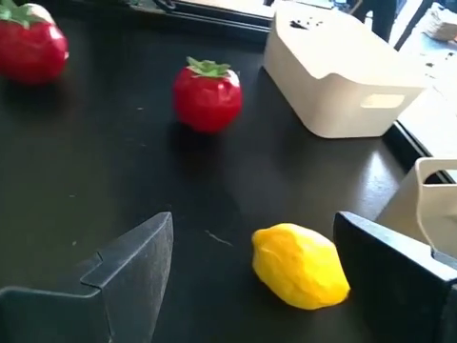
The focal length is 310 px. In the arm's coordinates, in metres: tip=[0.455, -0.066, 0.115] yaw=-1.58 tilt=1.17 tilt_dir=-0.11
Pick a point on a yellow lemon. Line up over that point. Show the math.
Yellow lemon: pixel (299, 266)
Going straight down, the gripper lands at: (201, 336)
Error right in the picture ≈ 0.052 m
Error up in the picture ≈ 0.031 m
Picture right, in the arm's axes = (cos(yaw), sin(yaw)) = (cos(-1.58), sin(-1.58)) = (-0.009, -1.000)
Picture up, in the arm's axes = (-sin(yaw), cos(yaw)) = (1.000, -0.009)
Move = error right × picture right + error up × picture up = 0.052 × (-0.009, -1.000) + 0.031 × (1.000, -0.009) = (0.031, -0.052) m
Goal = tip + move = (0.455, -0.066) + (0.031, -0.052) = (0.486, -0.118) m
Distance to move = √(0.031² + (-0.052)²) = 0.061 m
Already lined up (within 0.02 m)? 0.061 ≥ 0.02, so no
